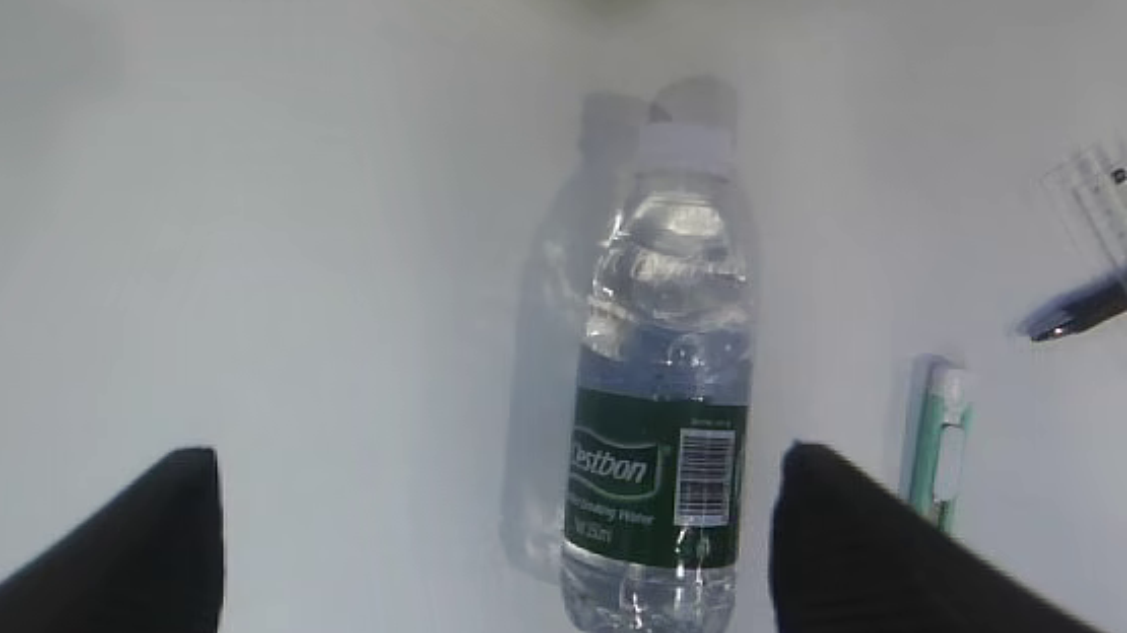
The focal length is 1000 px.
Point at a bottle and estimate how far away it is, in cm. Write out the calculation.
Position in the image: (665, 370)
Edge pixels: (579, 373), (749, 386)
Size in pixels = sqrt((749 - 579)^2 + (386 - 373)^2) = 170 px
Physical size: about 5.7 cm
Distance = focal length * physical size / size in pixels = 1000 * 5.7 / 170 = 33.5 cm
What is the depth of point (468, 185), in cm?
37.7
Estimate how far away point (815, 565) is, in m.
0.11
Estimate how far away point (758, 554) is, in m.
0.38
